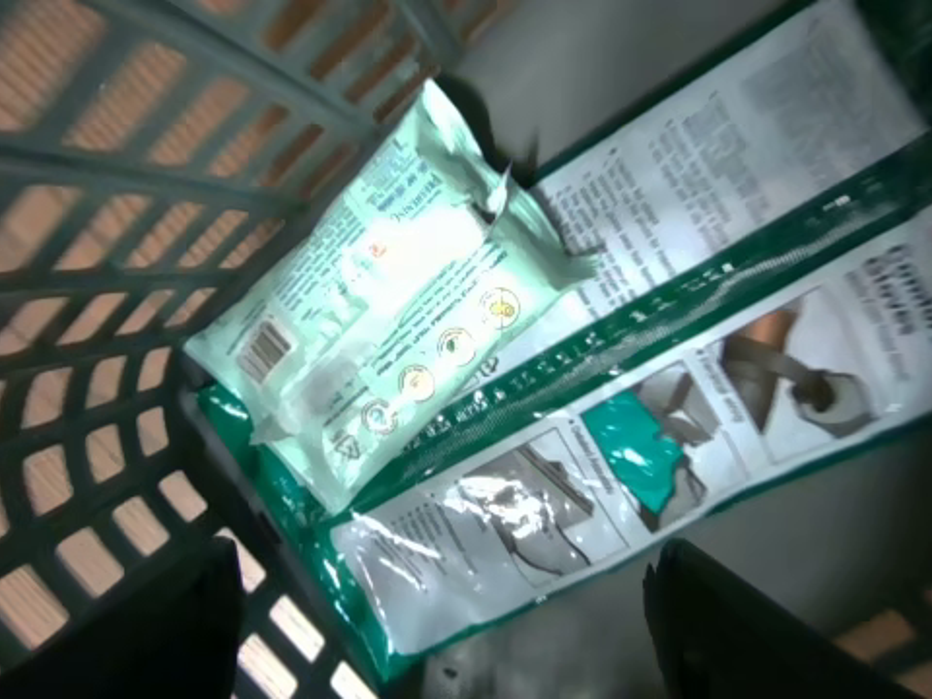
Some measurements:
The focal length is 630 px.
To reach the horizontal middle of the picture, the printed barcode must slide right.
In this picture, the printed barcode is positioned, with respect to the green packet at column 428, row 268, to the left.
